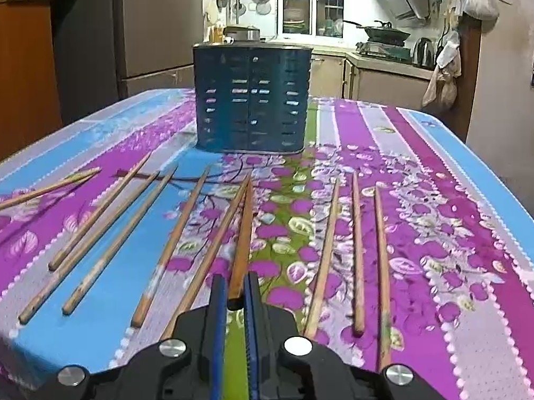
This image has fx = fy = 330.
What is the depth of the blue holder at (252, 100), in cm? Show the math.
Actual size ≈ 14.5 cm
Edge pixels: (194, 95), (307, 98)
Apparent size = √((307 − 194)² + (98 − 95)²) = 113 px
Depth = focal length × actual size / apparent size = 330 × 14.5 / 113 = 42.3 cm
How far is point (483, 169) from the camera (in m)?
0.404
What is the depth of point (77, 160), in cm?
42.3
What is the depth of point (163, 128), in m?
0.536
